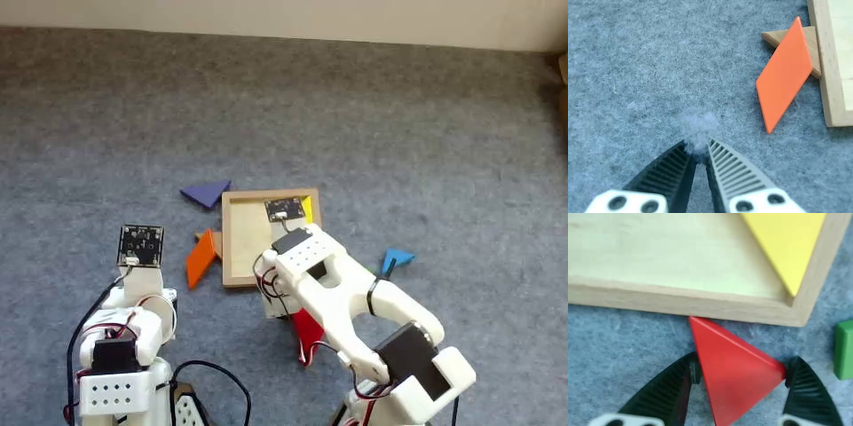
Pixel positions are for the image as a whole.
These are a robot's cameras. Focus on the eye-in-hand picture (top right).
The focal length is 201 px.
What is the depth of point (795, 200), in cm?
12.0
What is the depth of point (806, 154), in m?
0.123
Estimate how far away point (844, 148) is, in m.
0.122
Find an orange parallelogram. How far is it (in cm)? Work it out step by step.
Pixel: (785, 76)
Opposite edges: (766, 64), (801, 86)
Size in the image = √((801 − 766)² + (86 − 64)²) = 41 px
Physical size ≈ 2.3 cm
Depth = focal length × physical size ÷ size in the image = 201 × 2.3 ÷ 41 = 11.3 cm
